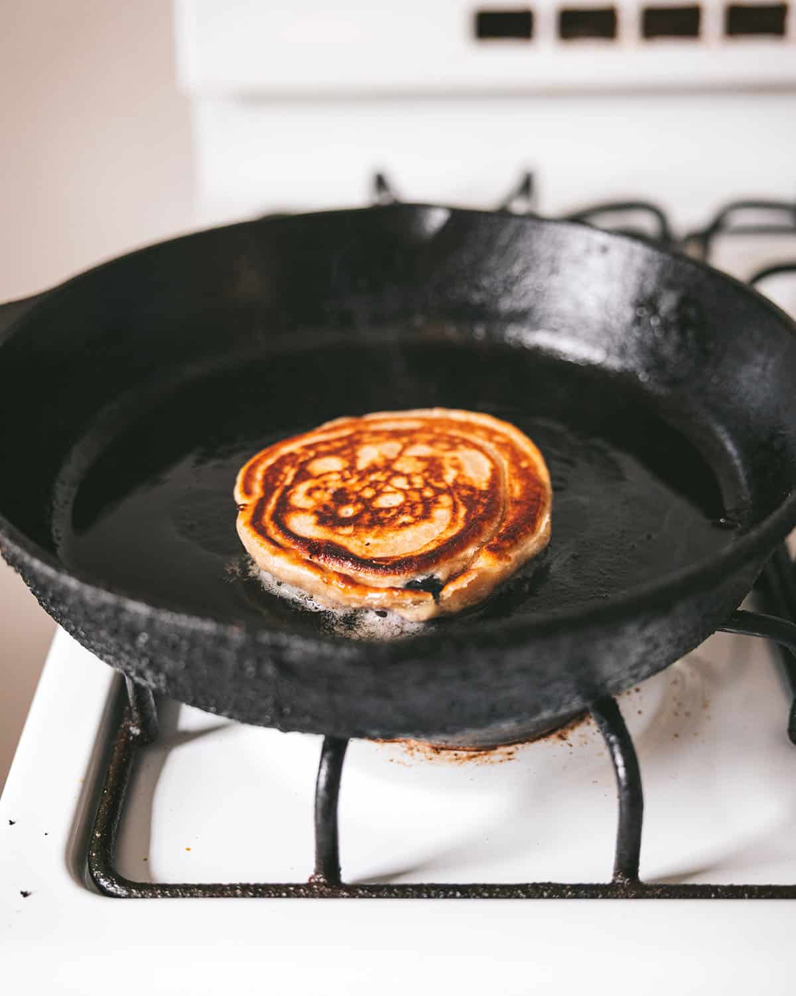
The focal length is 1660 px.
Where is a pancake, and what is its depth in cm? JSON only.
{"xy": [396, 510], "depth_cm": 54.7}
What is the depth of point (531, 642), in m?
0.42
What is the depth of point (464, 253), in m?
0.68
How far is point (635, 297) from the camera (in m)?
0.65
